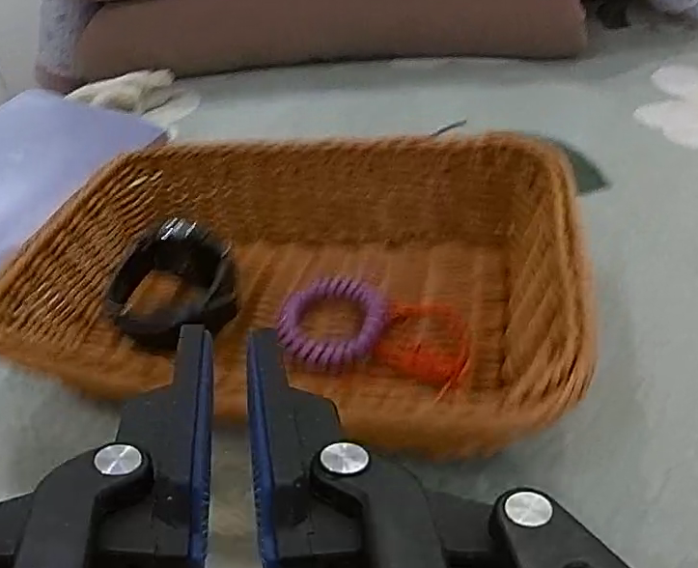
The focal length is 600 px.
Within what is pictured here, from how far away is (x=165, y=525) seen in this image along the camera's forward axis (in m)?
0.074

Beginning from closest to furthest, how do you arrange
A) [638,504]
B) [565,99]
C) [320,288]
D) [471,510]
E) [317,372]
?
[471,510], [638,504], [317,372], [320,288], [565,99]

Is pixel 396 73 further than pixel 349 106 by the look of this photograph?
Yes

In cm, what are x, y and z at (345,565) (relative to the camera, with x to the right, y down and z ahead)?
(0.1, 3.9, 7.7)

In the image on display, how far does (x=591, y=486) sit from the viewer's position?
0.738ft

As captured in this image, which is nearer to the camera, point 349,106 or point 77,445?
point 77,445

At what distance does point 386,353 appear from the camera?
0.889 feet

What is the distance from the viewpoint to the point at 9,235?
39.3cm

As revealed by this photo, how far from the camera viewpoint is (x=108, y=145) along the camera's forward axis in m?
0.487

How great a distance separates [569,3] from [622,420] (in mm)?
441

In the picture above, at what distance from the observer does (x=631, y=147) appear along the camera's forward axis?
40.6 cm

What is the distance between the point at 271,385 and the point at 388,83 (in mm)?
491

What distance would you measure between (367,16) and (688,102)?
1.075 feet

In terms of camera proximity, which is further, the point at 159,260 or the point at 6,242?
the point at 6,242

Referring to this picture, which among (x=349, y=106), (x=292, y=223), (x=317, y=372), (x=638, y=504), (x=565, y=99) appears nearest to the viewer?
(x=638, y=504)

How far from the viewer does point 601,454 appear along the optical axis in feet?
0.770

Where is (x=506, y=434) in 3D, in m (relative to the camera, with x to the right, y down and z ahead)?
(0.053, 0.050, 0.188)

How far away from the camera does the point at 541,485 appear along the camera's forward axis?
231 mm

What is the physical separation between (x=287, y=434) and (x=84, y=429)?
22.6 cm

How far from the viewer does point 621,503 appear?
0.216 m

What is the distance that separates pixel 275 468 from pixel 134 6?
68.1 cm

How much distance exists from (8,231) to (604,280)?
41.0 cm

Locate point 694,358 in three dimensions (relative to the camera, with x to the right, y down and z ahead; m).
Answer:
(0.174, 0.043, 0.260)
